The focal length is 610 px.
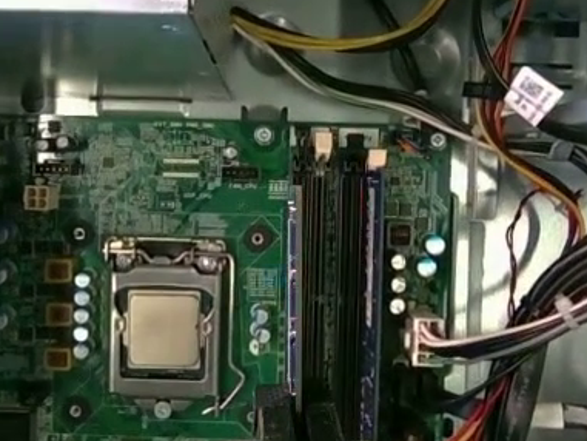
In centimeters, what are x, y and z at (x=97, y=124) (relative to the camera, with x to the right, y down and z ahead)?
(-8.2, -4.0, 25.0)

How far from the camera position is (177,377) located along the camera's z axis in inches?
10.06

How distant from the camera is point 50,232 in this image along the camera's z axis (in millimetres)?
252

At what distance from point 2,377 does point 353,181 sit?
0.17 meters

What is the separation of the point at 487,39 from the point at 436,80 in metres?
0.03

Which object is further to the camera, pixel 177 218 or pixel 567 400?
pixel 567 400

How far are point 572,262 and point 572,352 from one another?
3.84 inches

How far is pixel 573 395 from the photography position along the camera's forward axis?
0.29 meters

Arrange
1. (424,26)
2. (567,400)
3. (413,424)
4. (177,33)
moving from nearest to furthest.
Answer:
(177,33)
(424,26)
(413,424)
(567,400)

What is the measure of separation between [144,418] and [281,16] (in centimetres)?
18.1

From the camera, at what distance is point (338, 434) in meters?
0.12

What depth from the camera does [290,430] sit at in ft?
0.41

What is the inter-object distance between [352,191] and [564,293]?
0.283 ft

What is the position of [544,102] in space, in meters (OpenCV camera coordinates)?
(0.071, -0.034, 0.175)

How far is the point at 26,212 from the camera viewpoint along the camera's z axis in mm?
251

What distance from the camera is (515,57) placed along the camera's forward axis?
0.859 ft

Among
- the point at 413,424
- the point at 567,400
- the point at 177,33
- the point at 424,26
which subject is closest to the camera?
the point at 177,33

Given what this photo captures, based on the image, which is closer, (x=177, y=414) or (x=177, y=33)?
(x=177, y=33)

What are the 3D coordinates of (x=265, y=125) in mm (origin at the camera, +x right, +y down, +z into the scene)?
(-12, -40, 253)

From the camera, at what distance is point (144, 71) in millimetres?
185

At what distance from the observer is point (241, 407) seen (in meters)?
0.26

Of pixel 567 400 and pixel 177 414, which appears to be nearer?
pixel 177 414

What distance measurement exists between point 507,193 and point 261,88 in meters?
0.12
